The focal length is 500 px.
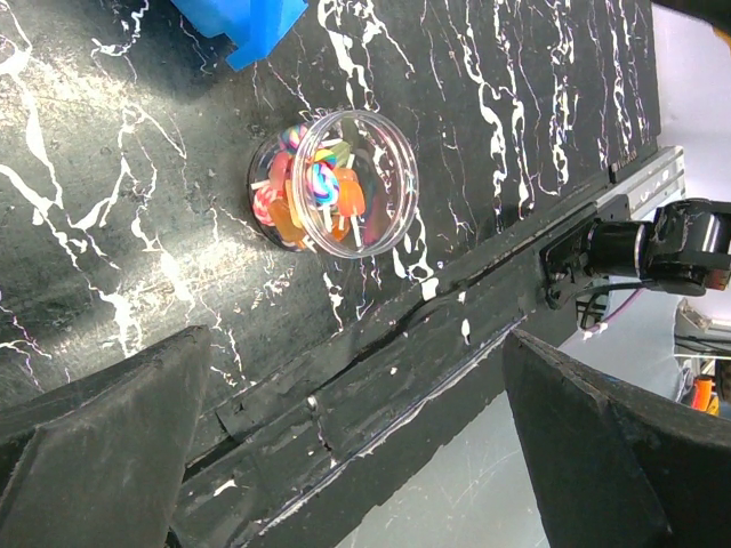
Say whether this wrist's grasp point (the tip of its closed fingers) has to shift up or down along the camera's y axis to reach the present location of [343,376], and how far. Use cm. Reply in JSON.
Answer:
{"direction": "down", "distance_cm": 5.6}

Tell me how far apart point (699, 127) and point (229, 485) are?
2.483ft

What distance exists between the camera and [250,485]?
31.9cm

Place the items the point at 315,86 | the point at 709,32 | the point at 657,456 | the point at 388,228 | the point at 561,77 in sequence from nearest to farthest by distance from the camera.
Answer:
the point at 657,456, the point at 388,228, the point at 315,86, the point at 561,77, the point at 709,32

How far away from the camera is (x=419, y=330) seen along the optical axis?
41.1cm

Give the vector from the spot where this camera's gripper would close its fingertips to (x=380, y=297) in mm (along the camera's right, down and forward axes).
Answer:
(15, -1, 226)

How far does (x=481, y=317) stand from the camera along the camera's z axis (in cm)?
46.1

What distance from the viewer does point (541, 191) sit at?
507 millimetres

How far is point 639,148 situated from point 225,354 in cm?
60.7

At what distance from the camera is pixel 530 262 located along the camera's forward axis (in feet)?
1.66

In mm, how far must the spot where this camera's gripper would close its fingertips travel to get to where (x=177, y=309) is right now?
164

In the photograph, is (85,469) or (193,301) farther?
(193,301)

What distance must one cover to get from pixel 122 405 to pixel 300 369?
24.4 centimetres

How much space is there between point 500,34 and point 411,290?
0.812ft

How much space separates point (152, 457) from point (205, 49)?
0.785 feet

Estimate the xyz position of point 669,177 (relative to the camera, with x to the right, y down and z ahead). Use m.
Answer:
(0.440, -0.139, 0.710)

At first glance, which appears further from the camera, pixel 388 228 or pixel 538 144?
pixel 538 144

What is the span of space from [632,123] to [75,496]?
70.9 centimetres

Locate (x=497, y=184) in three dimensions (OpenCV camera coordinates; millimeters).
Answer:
(122, -82, 456)

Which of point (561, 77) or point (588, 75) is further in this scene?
point (588, 75)

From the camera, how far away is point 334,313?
34.8cm

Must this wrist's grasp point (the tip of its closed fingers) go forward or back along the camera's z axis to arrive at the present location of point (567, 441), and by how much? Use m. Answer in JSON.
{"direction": "back", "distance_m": 0.047}

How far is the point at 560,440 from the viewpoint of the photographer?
4.17 inches

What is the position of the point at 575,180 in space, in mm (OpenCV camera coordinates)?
(232, -103, 546)

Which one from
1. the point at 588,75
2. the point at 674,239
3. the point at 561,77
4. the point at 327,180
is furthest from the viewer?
the point at 588,75

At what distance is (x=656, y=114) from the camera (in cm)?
67.5

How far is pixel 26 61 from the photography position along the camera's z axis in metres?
0.22
